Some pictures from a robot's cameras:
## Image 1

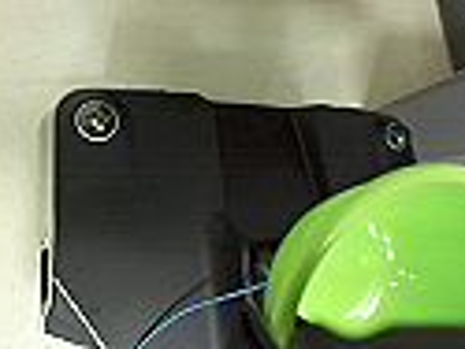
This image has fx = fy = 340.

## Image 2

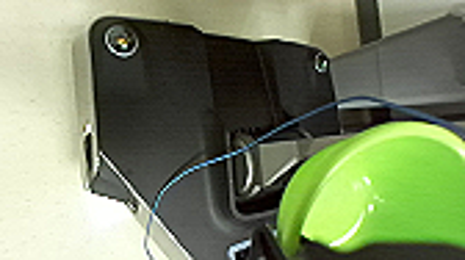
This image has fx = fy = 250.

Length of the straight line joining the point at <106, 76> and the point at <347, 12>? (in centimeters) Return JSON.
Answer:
{"result_cm": 126.3}
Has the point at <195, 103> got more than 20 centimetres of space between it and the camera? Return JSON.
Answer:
{"result": true}
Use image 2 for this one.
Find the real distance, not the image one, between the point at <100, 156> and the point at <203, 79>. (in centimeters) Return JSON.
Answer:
{"result_cm": 24.2}
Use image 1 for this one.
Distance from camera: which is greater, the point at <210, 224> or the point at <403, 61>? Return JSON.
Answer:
{"result": "point at <403, 61>"}
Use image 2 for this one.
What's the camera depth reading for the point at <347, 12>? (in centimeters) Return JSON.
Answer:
{"result_cm": 127.4}
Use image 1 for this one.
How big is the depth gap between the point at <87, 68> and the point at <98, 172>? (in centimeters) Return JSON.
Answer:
{"result_cm": 30.4}
